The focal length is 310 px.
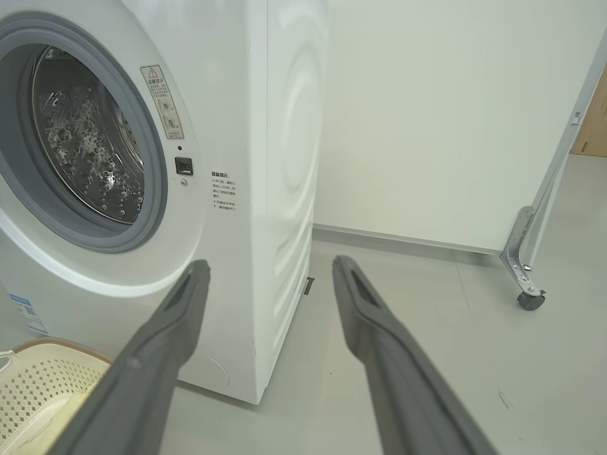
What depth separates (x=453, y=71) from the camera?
2.646 feet

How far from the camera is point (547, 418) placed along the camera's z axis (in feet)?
2.04

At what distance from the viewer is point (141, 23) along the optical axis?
0.937ft

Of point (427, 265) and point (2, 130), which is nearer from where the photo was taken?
point (2, 130)

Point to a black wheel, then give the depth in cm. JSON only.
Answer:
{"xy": [531, 299], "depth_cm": 87.8}

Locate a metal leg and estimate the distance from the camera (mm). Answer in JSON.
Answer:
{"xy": [518, 232], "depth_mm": 984}

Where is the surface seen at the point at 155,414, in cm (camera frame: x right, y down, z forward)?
(-3.2, 4.0, 6.5)

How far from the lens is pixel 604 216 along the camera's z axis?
4.737 feet

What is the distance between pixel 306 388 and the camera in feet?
2.08

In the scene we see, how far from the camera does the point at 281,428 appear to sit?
1.836 feet

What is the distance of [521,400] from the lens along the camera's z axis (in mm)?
653

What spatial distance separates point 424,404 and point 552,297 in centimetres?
111.9

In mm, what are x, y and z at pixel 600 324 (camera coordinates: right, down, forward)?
(764, 250, 858)

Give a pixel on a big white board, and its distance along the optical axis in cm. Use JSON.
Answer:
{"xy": [437, 114], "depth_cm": 85.8}

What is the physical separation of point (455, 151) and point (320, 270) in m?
0.50

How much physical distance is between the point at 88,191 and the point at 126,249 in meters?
0.15

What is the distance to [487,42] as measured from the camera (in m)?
0.77

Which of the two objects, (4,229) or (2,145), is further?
(4,229)

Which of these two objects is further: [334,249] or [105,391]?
[334,249]

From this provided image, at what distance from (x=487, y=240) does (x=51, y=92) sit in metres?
1.15
